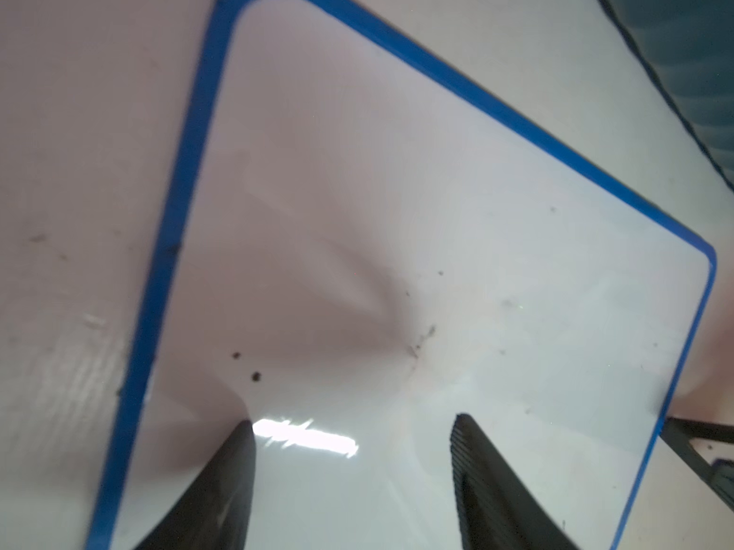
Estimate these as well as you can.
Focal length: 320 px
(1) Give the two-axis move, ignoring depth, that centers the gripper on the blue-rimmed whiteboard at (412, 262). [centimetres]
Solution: Right by 2.5 cm; up by 3.7 cm.
